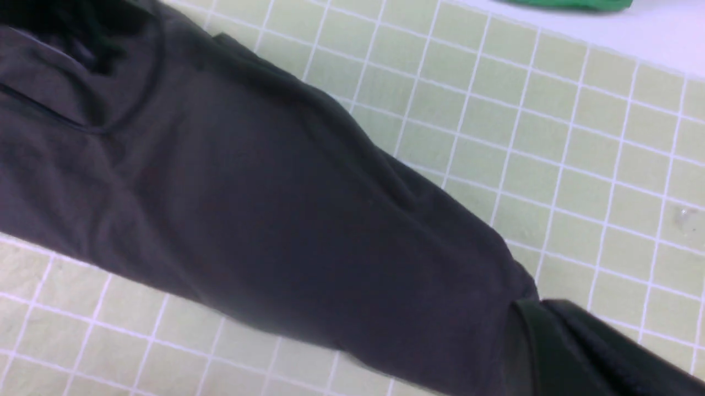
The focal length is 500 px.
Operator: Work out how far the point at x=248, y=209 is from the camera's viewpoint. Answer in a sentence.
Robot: The point at x=248, y=209 lies at roughly 41.2 cm from the camera.
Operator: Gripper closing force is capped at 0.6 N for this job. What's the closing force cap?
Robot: 0.6 N
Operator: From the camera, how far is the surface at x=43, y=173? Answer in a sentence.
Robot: The distance between the lens and the surface at x=43, y=173 is 40.8 cm.
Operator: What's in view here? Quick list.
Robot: dark cloth, pale grid-lined surface, part of a green object, dark gripper parts
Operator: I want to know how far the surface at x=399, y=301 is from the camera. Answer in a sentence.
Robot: The surface at x=399, y=301 lies at roughly 40.0 cm from the camera.
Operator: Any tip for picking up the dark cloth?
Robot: Pinch it at an edge or fold and lift slowly so it doesn't slip or bunch up.
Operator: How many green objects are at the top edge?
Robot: one
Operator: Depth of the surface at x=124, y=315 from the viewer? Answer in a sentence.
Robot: The surface at x=124, y=315 has a depth from the camera of 39.6 cm.
